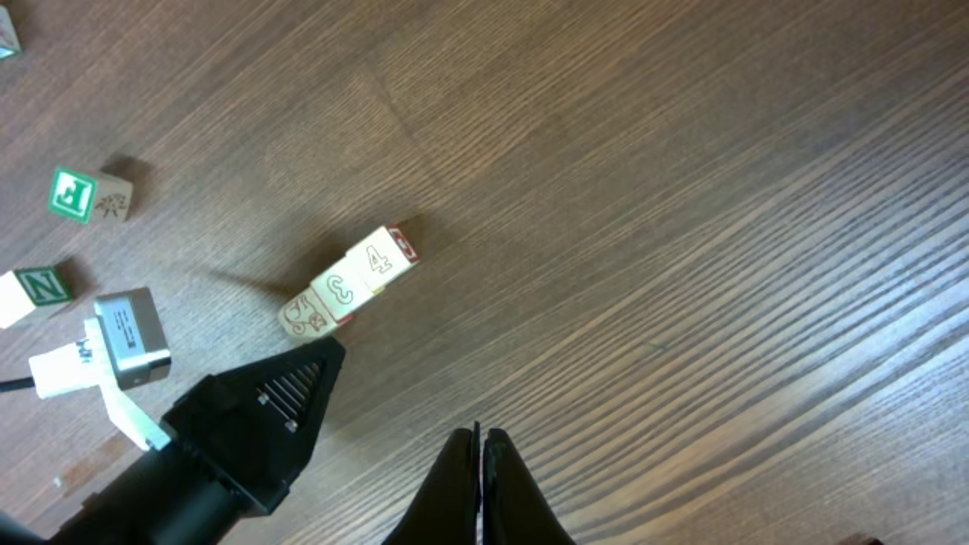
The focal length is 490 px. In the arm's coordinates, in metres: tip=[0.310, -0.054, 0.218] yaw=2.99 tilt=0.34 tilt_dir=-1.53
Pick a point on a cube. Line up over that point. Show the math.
Cube: at (88, 196)
Going straight down, the gripper lands at: (505, 291)
Offset right in the image: about -0.265 m
Offset up in the image: about 0.062 m
Image right, in the arm's axes = (cos(yaw), sin(yaw)) = (cos(2.99), sin(2.99)) = (-0.989, 0.151)
Image up, in the arm's axes = (-sin(yaw), cos(yaw)) = (-0.151, -0.989)
Move = offset right * image right + offset up * image up = -0.265 * (-0.989, 0.151) + 0.062 * (-0.151, -0.989) = (0.253, -0.101) m
New position = tip + move = (0.310, -0.054) + (0.253, -0.101) = (0.563, -0.155) m
Length of the move = sqrt(0.253^2 + (-0.101)^2) = 0.272 m
Lined up before moving (within 0.02 m)? 0.272 >= 0.02, so no
